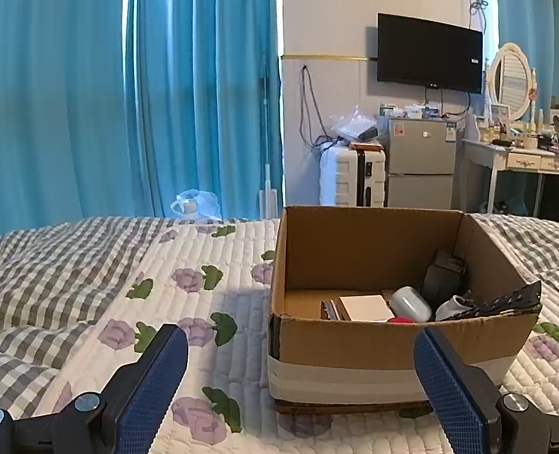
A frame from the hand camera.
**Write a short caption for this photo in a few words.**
Cardboard box on a bed

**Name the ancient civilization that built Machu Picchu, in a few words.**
The Inca civilization

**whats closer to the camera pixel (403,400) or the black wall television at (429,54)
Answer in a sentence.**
Pixel (403,400) is in front.

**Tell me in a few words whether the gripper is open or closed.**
It is open

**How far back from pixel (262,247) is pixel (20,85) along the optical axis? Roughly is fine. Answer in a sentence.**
It's 43 cm deeper.

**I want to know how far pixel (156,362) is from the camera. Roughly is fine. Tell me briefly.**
Close to 9 cm.

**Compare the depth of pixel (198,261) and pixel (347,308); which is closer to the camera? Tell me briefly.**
Pixel (347,308), by the look of it.

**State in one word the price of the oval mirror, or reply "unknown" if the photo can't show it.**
Unknown

